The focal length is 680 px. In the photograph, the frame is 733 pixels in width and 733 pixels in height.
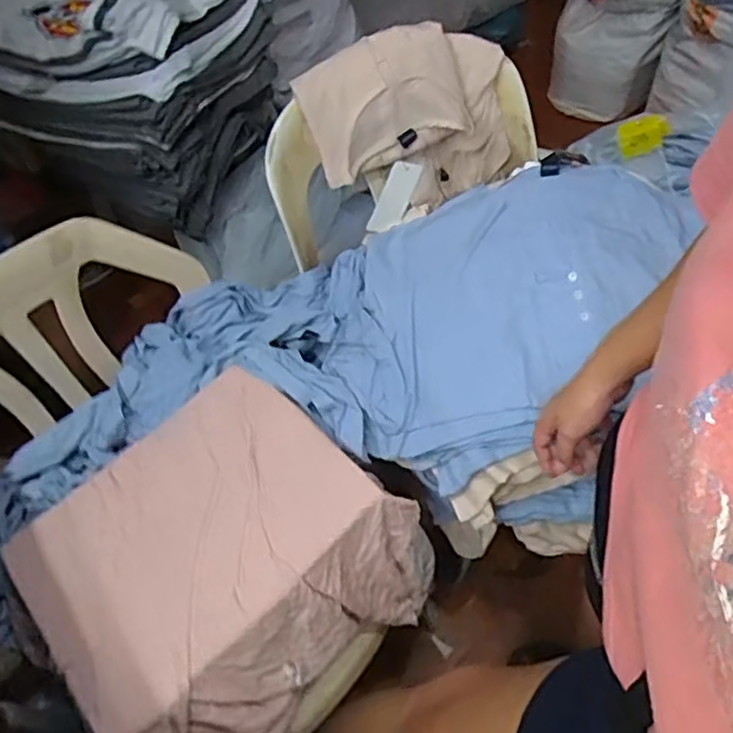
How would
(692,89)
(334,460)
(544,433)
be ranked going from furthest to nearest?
(692,89), (334,460), (544,433)

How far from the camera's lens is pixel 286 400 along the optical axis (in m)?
0.824

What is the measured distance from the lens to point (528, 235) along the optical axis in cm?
83.8

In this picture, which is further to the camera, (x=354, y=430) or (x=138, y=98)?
(x=138, y=98)

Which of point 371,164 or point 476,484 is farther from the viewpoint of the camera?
point 371,164

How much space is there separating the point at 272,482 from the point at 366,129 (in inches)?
18.01

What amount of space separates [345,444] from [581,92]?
5.100ft

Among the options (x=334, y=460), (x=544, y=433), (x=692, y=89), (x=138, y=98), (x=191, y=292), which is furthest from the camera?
(x=692, y=89)

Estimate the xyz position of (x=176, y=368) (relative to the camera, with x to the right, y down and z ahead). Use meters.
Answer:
(-0.246, 0.001, 0.890)

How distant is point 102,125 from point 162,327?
50.3cm

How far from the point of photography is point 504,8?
234.9 centimetres

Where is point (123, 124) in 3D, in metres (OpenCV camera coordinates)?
(-0.427, -0.426, 1.159)

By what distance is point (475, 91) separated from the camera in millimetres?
893

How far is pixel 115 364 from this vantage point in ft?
2.949

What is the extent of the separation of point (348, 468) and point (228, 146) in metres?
0.817

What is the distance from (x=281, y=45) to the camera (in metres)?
1.571

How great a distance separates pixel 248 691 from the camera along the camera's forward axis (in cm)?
71.3

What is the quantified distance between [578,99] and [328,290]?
1369mm

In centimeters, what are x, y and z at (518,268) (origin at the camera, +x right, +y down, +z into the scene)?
(18.8, -12.2, 82.0)

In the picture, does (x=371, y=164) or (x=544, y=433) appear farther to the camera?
(x=371, y=164)

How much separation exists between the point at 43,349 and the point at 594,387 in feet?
2.092

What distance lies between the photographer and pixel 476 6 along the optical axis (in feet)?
7.068

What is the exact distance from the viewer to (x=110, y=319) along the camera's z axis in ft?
5.437
